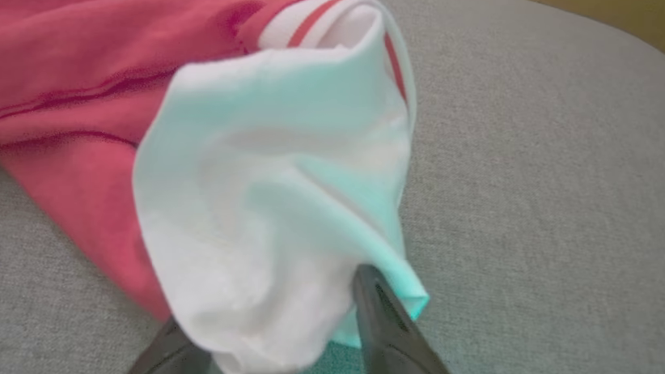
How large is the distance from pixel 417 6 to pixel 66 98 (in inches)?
9.69

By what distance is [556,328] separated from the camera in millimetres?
159

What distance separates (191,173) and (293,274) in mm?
35

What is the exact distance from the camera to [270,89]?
0.317 ft

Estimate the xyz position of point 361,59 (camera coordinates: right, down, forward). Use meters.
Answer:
(0.007, -0.032, 0.110)

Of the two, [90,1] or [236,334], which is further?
[90,1]

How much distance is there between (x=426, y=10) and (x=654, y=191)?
178mm

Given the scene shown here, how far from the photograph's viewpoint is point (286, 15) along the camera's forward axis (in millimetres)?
122

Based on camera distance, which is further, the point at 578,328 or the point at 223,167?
the point at 578,328

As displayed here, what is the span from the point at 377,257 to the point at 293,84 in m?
0.05

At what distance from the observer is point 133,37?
12.7 centimetres

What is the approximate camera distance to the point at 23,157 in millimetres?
125

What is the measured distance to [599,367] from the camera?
154mm

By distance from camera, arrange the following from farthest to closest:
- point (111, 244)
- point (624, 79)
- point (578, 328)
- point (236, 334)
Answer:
point (624, 79), point (578, 328), point (111, 244), point (236, 334)

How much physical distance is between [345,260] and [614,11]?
0.57 metres

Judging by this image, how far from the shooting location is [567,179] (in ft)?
0.70

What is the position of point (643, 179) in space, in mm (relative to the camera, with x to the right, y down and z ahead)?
(167, -3, 235)

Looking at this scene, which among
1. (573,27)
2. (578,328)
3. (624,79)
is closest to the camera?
(578,328)

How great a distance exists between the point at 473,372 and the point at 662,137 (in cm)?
22.5

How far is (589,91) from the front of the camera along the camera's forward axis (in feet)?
0.93

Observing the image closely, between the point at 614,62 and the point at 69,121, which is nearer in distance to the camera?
the point at 69,121

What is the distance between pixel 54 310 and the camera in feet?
0.37

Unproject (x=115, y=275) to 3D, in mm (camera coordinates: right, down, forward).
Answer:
(-66, 26, 112)
